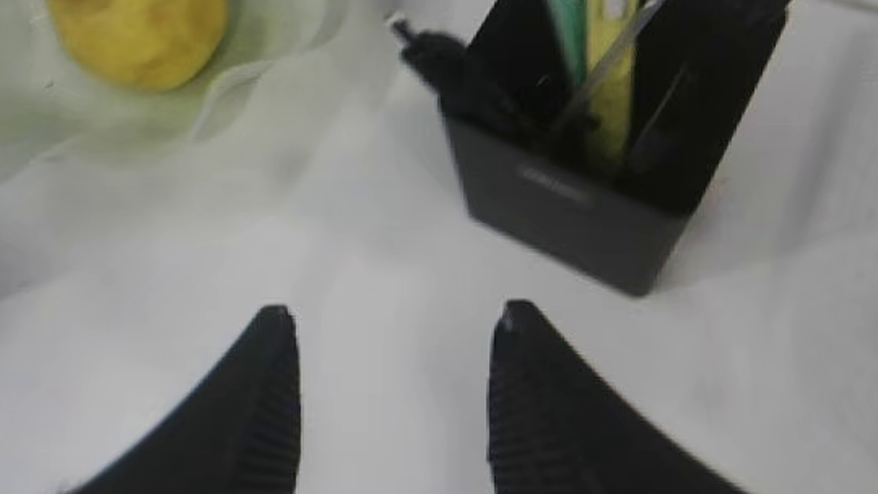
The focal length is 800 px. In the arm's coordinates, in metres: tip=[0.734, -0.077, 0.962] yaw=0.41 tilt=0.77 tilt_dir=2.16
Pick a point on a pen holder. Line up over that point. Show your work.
Pen holder: pixel (615, 229)
Where the gripper would land: (466, 387)
Error right in the picture ≈ 0.050 m
Error up in the picture ≈ 0.039 m
Picture right, in the arm's axes = (cos(yaw), sin(yaw)) = (cos(0.41), sin(0.41)) = (0.917, 0.399)
Picture up, in the arm's axes = (-sin(yaw), cos(yaw)) = (-0.399, 0.917)
Move = error right × picture right + error up × picture up = 0.050 × (0.917, 0.399) + 0.039 × (-0.399, 0.917) = (0.030, 0.056) m
Goal = tip + move = (0.734, -0.077) + (0.030, 0.056) = (0.764, -0.021) m
Length of the move = √(0.030² + 0.056²) = 0.064 m
Lined up before the move (within 0.02 m)? 0.064 ≥ 0.02, so no
